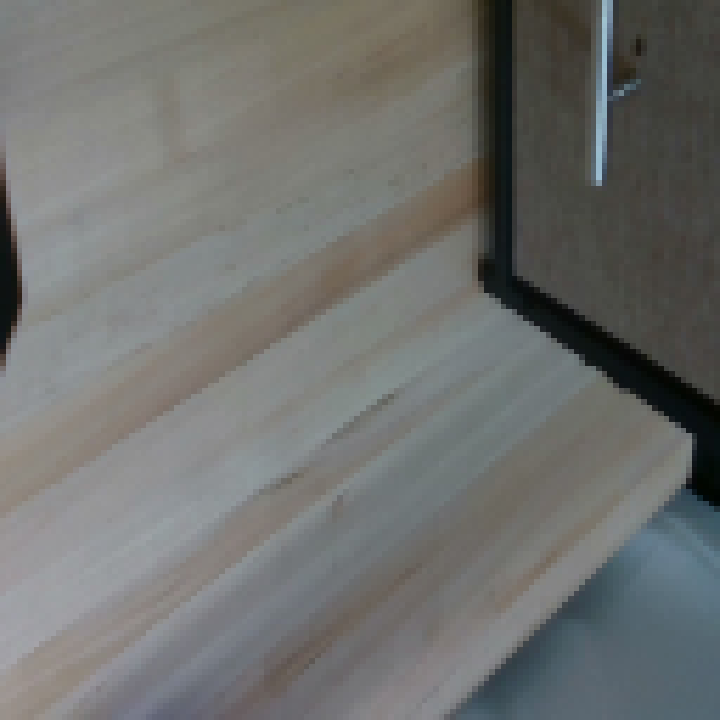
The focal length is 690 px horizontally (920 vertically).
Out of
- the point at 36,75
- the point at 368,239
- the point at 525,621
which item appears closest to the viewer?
the point at 36,75

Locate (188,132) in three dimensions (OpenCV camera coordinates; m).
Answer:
(-0.099, -0.097, 0.401)

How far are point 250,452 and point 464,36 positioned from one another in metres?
0.26

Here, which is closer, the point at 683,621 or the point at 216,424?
the point at 216,424

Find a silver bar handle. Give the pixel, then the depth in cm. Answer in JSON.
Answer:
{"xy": [599, 87], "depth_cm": 41.5}

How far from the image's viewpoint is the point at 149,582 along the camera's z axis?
1.506ft

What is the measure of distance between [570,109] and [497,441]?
0.24m

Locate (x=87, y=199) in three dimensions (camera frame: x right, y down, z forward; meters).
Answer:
(-0.149, -0.064, 0.380)

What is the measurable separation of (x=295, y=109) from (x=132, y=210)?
0.11m

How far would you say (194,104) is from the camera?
1.308 ft

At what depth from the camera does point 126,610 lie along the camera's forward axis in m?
0.46

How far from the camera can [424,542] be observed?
23.42 inches

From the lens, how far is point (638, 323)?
0.43 meters

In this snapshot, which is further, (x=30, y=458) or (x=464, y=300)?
(x=464, y=300)

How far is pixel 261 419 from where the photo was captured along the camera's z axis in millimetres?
476

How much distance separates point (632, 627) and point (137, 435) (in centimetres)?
53.9

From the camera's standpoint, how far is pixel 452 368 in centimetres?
56.1

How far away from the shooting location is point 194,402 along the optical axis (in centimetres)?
44.5
